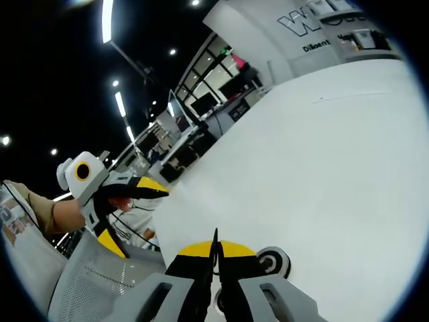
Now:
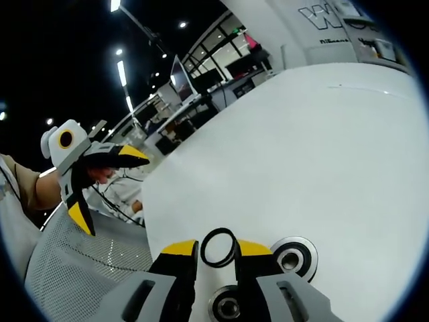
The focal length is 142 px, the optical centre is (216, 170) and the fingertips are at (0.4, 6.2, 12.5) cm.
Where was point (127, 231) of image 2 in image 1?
[144, 255]
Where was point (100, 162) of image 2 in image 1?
[120, 193]
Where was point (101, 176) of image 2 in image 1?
[123, 205]
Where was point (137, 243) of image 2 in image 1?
[155, 264]
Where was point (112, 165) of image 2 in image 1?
[132, 196]
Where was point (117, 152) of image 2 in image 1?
[135, 184]
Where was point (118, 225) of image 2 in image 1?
[134, 250]
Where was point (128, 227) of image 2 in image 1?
[144, 252]
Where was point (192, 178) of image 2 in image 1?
[200, 205]
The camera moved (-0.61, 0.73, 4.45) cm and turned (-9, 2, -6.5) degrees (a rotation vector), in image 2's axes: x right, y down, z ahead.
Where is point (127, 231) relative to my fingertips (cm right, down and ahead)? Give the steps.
Same point in image 1: (144, 255)
Lens distortion: too large to triangulate
Estimated depth ~ 22.5 cm
Right of the camera ~ -17.6 cm
Down from the camera ~ 12.1 cm
Offset = (right, down, depth) - fingertips = (-17.6, 12.1, 22.5) - (0.4, 6.2, 12.5) = (-18.0, 5.9, 10.0) cm
Would the fingertips close on that exact spot? no
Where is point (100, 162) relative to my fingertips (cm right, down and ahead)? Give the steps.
Same point in image 1: (120, 193)
Lens distortion: too large to triangulate
Estimated depth ~ 16.3 cm
Right of the camera ~ -17.4 cm
Down from the camera ~ -1.2 cm
Offset = (right, down, depth) - fingertips = (-17.4, -1.2, 16.3) - (0.4, 6.2, 12.5) = (-17.8, -7.4, 3.8) cm
Would the fingertips close on that exact spot? no
